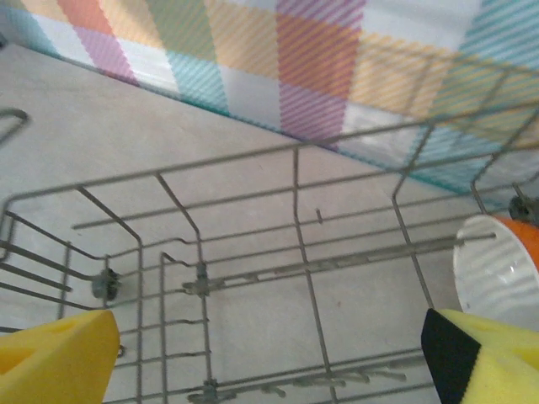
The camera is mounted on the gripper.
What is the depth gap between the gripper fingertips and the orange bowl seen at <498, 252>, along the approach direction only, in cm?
16.3 centimeters
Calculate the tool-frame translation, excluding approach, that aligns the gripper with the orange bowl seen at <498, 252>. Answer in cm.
19.5 centimeters right, 8.8 centimeters down
